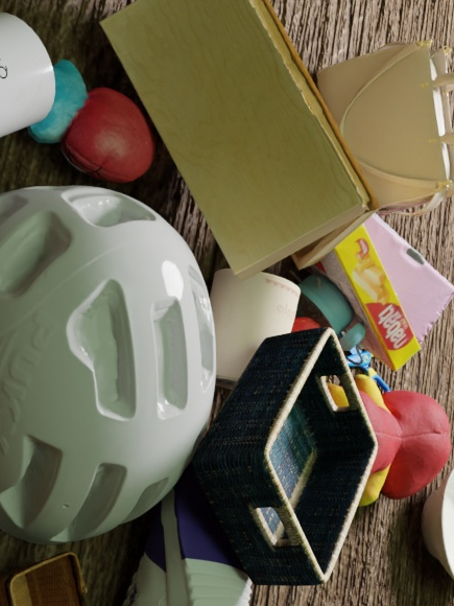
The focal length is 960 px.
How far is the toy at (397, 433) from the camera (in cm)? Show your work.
Edge pixels: (357, 368), (394, 499)
True size ≈ 15.3 cm
Size in pixels = sqrt((394 - 357)^2 + (499 - 368)^2) = 136 px
Distance from the camera = focal length * true size / size in pixels = 960 * 15.3 / 136 = 108.0 cm
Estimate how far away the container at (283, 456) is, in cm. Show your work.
Edge pixels: (331, 329), (242, 570)
True size ≈ 22.1 cm
Size in pixels = sqrt((331 - 242)^2 + (570 - 329)^2) = 257 px
Distance from the camera = focal length * true size / size in pixels = 960 * 22.1 / 257 = 82.6 cm
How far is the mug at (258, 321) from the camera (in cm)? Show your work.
Edge pixels: (230, 269), (230, 387)
True size ≈ 11.4 cm
Size in pixels = 387 - 269 = 118 px
Distance from the camera = focal length * true size / size in pixels = 960 * 11.4 / 118 = 92.7 cm
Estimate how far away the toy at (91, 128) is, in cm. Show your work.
Edge pixels: (53, 101), (152, 162)
True size ≈ 9.7 cm
Size in pixels = sqrt((152 - 53)^2 + (162 - 101)^2) = 116 px
Distance from the camera = focal length * true size / size in pixels = 960 * 9.7 / 116 = 80.3 cm
